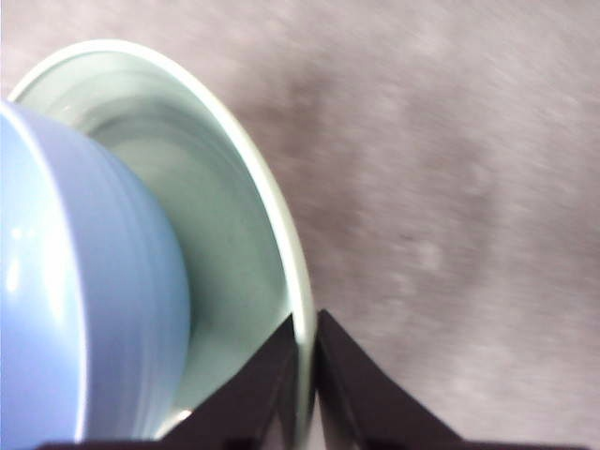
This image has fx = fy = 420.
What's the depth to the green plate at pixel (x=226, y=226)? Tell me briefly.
140 mm, roughly.
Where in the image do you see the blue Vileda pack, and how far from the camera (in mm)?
I'd need a view that shows the blue Vileda pack, and this one doesn't.
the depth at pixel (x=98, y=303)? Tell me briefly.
About 97 mm.
